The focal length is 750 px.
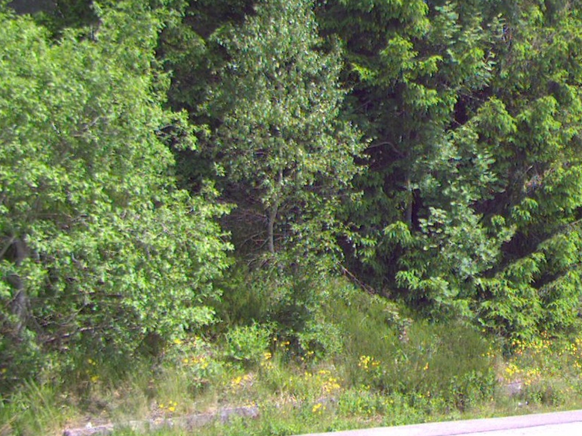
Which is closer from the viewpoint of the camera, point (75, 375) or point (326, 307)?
point (75, 375)

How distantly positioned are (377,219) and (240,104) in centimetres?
352

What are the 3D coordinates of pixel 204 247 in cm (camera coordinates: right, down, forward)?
(-99, 35, 896)

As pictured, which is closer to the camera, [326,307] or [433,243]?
[326,307]

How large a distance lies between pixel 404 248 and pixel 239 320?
10.3ft

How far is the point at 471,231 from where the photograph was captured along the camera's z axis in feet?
37.2

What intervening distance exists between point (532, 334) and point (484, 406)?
2.85 m

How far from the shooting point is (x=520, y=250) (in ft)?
44.3

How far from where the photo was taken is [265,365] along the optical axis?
9.22 meters

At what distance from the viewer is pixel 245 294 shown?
10.4 meters

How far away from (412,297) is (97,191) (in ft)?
17.6

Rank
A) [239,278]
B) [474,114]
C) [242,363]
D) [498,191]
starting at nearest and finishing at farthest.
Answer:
[242,363]
[239,278]
[474,114]
[498,191]

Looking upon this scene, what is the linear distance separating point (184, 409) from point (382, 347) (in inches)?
130

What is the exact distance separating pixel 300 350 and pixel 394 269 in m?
2.40

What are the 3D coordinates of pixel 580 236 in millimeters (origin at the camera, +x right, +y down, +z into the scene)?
(5242, 302, 13107)

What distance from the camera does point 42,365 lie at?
319 inches

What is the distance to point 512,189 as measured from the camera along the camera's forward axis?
501 inches

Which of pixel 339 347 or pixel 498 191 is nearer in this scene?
pixel 339 347

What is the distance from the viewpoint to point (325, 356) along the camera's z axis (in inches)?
394

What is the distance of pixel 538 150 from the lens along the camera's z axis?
482 inches

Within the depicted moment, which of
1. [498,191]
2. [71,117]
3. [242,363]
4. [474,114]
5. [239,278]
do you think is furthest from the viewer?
[498,191]

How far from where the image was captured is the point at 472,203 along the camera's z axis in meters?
13.1

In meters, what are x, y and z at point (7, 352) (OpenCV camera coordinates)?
(-2.93, 1.37, 8.07)
